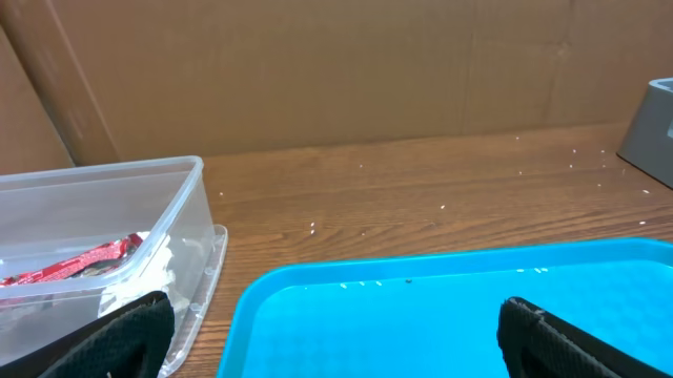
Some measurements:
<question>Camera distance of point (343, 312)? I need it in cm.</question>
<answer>approx. 29.9 centimeters</answer>
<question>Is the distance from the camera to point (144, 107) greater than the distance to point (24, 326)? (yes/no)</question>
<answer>yes</answer>
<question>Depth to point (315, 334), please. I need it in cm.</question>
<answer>approx. 28.3 centimeters</answer>
